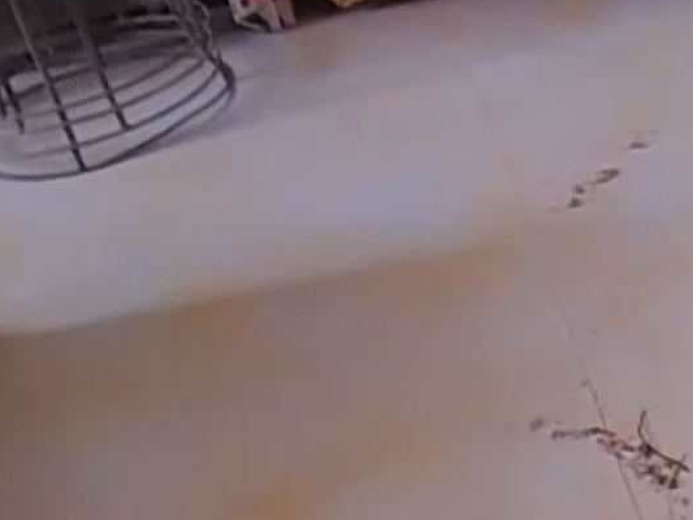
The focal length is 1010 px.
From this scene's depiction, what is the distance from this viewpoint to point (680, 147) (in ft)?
3.174

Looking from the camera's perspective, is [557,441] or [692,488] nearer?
[692,488]

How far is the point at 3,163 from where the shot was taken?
48.22 inches

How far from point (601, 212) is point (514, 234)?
0.301 ft

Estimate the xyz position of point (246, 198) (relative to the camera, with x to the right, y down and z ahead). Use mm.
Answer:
(-104, -67, 1116)

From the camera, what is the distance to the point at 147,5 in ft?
4.380

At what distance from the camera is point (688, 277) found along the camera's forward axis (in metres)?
0.859

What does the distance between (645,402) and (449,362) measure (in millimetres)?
152

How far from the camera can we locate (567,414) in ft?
2.407

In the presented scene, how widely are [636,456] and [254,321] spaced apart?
344 mm

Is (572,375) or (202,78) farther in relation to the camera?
(202,78)

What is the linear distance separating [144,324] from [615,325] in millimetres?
418

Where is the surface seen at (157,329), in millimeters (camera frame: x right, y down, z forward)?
(-160, 59, 931)

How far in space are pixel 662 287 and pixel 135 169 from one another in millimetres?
583

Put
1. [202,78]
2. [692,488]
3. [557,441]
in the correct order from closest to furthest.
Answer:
[692,488] → [557,441] → [202,78]

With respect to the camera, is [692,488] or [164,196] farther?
[164,196]

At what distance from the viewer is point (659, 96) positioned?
1.003 metres

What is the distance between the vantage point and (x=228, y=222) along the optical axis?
1.106 m

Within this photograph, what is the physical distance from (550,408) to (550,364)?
0.165ft

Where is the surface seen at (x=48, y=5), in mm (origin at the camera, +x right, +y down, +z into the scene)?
(-361, -316, 1308)

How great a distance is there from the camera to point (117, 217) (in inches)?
43.75

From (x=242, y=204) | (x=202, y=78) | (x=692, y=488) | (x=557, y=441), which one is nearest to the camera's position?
(x=692, y=488)

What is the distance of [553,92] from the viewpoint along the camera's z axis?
40.27 inches
